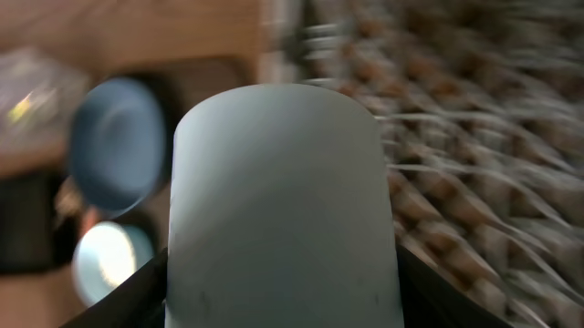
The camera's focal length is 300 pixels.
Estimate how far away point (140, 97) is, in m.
0.46
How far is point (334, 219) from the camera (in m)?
0.07
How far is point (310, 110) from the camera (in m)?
0.08
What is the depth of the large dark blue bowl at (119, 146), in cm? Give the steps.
Real span ≈ 21.2 cm
Edges: (114, 216), (122, 77)
Span in the image = √((122 - 114)² + (216 - 77)²) = 139 px
Distance from the camera = focal length × real span / span in the image = 300 × 21.2 / 139 = 45.8 cm
